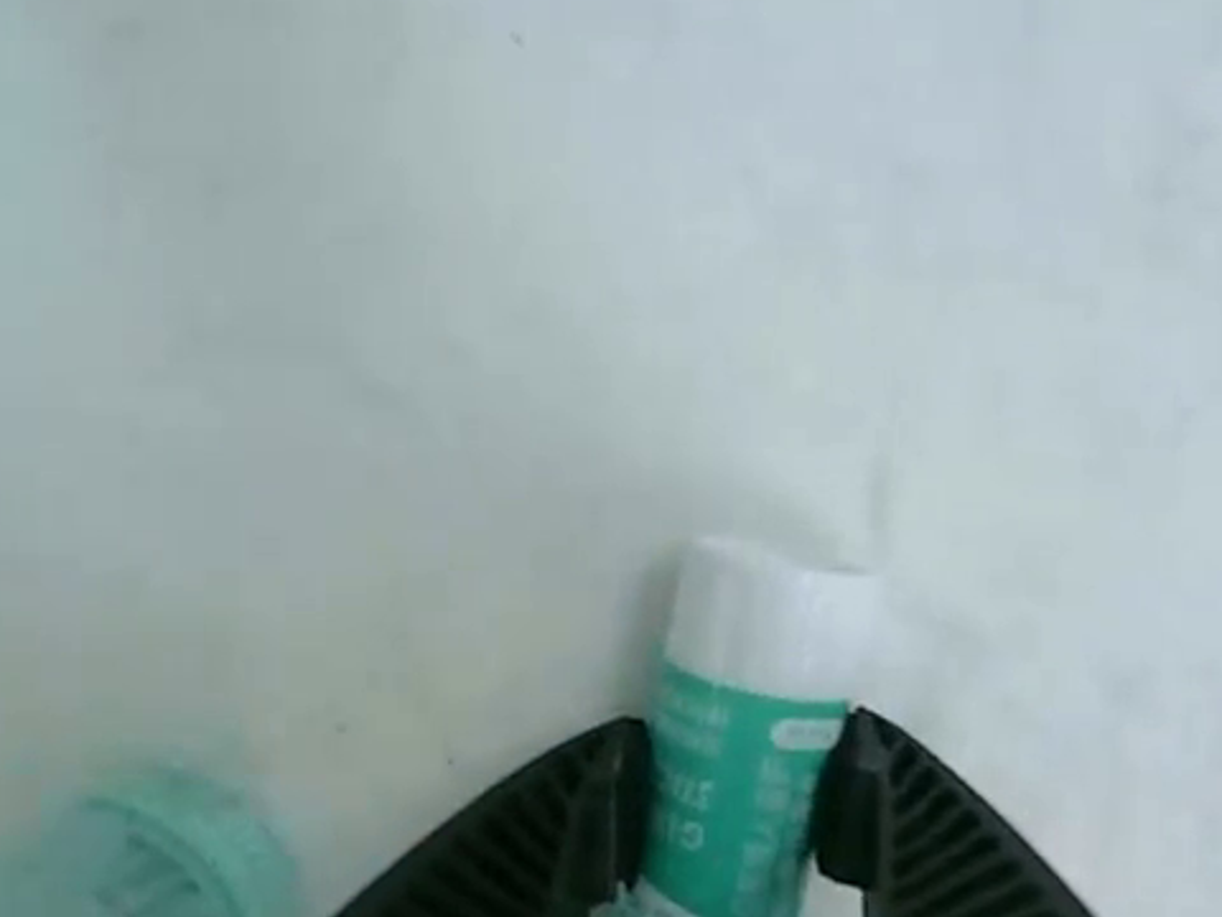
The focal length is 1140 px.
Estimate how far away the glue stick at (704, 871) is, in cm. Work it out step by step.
Real span: about 1.9 cm
Opposite edges: (644, 857), (803, 894)
Apparent span = sqrt((803 - 644)^2 + (894 - 857)^2) = 163 px
Depth = focal length * real span / apparent span = 1140 * 1.9 / 163 = 13.3 cm
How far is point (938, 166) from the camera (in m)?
0.137
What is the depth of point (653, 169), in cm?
13.7
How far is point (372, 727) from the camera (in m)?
0.150
